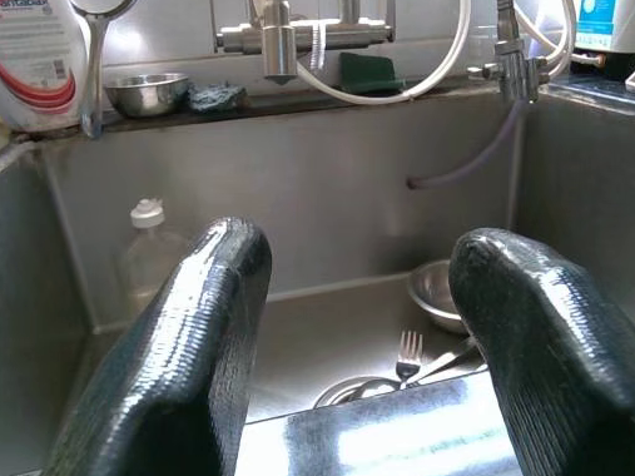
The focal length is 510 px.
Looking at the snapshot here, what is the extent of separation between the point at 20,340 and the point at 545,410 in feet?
1.331

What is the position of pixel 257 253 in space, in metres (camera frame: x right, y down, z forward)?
(-0.011, 0.003, 0.091)

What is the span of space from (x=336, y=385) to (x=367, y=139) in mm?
261

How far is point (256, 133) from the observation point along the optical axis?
0.519 metres

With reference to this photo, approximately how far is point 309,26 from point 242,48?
0.071 m

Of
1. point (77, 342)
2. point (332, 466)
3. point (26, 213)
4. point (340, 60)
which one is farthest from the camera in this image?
point (340, 60)

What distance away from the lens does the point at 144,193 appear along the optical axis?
0.517 m

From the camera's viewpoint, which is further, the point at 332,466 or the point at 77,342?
the point at 77,342

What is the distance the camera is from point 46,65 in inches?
17.90

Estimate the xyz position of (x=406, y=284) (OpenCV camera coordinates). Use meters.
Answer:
(0.109, 0.057, 0.607)

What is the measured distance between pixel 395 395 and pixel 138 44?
0.489 meters

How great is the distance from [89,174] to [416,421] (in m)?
0.458

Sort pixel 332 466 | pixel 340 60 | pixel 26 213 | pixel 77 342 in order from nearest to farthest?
pixel 332 466
pixel 26 213
pixel 77 342
pixel 340 60

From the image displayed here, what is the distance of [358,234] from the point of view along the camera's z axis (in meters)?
0.593

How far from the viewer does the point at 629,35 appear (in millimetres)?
488

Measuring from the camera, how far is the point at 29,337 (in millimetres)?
395

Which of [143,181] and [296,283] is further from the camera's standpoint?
[296,283]

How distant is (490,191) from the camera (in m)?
0.609

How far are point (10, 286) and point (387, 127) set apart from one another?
0.385 metres

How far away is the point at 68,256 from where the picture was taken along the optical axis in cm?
50.8

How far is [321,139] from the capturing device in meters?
0.538

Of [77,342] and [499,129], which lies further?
[499,129]

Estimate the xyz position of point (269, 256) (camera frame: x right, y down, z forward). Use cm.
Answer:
(-0.9, 0.4, 10.1)
